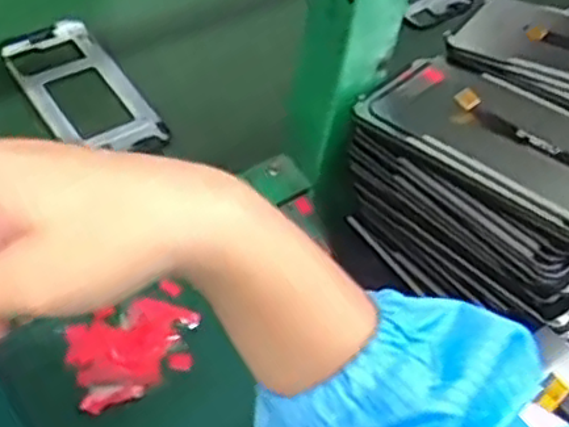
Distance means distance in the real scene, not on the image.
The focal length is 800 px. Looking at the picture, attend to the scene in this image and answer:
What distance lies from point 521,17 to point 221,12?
0.361 meters

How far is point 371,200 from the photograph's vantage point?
0.520m

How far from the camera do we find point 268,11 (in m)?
0.770

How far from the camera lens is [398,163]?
492 millimetres

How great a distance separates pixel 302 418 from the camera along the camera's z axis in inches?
12.54

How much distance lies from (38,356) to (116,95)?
0.778 feet

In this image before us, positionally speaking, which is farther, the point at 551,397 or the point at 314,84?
the point at 314,84

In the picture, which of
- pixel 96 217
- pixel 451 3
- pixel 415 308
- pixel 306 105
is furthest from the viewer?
pixel 451 3

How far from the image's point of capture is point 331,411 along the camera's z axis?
0.307m

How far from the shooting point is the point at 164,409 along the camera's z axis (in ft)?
1.455

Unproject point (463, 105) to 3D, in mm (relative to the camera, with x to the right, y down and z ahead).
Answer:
(105, -63, 479)

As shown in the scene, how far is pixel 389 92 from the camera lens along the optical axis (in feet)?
1.691

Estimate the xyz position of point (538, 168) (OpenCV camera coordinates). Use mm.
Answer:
(139, -25, 452)

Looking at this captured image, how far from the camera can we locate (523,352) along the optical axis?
318 millimetres

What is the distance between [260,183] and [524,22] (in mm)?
202

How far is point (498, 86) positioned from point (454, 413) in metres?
0.268

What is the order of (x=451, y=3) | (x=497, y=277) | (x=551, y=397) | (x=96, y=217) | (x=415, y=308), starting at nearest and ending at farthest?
(x=96, y=217), (x=415, y=308), (x=551, y=397), (x=497, y=277), (x=451, y=3)

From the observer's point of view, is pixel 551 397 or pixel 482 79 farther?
pixel 482 79

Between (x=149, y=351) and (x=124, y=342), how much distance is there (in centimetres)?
1.6

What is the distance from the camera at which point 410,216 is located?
1.637 feet

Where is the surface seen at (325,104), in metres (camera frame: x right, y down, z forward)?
(0.025, -0.069, 0.505)

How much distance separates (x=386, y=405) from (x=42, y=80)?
423 mm

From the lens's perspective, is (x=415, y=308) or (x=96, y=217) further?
(x=415, y=308)
